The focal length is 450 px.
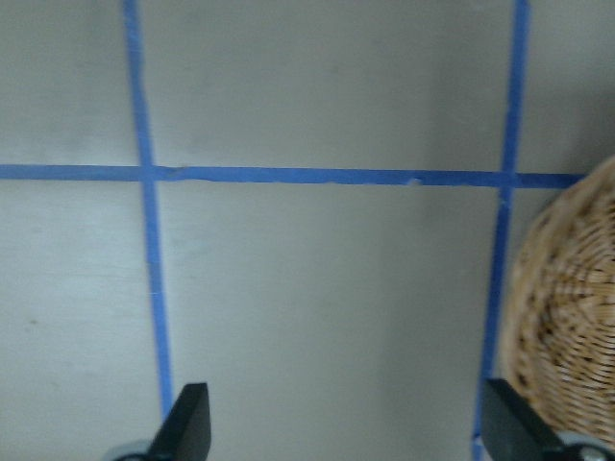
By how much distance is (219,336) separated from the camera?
0.32 meters

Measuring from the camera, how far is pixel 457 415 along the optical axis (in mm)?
336

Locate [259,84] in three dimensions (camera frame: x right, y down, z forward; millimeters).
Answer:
(-31, -92, 280)

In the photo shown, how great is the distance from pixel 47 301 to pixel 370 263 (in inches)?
9.14

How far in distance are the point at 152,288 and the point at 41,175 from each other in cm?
10.5

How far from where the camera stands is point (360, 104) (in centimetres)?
28.2

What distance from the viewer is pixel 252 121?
28.6 centimetres

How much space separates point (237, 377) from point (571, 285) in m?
0.24

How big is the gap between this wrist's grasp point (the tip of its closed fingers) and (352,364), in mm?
173

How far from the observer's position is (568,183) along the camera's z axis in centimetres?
29.2

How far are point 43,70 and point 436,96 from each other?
24.8cm

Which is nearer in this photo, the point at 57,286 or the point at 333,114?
the point at 333,114

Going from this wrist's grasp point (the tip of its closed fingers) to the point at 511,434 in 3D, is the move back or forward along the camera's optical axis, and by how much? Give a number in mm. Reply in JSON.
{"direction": "back", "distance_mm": 37}

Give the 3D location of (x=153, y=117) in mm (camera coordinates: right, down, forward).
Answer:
(-100, -72, 287)

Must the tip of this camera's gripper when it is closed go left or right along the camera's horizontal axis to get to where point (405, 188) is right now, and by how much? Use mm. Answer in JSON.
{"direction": "right", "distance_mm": 51}

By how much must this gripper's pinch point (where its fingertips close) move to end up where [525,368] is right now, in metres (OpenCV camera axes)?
(0.111, 0.021, 0.093)

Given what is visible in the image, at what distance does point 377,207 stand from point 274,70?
110mm

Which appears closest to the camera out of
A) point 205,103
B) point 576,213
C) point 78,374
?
point 576,213

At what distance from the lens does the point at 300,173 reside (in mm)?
293

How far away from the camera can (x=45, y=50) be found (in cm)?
27.8

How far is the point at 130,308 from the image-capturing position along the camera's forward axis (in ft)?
1.05

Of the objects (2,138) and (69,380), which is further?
(69,380)

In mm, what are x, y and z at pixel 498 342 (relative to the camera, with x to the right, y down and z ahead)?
(135, 80, 320)

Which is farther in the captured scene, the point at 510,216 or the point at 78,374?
the point at 78,374

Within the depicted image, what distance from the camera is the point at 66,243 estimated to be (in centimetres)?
30.9

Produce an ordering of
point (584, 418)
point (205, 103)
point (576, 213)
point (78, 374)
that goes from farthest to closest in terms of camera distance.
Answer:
point (78, 374)
point (584, 418)
point (205, 103)
point (576, 213)
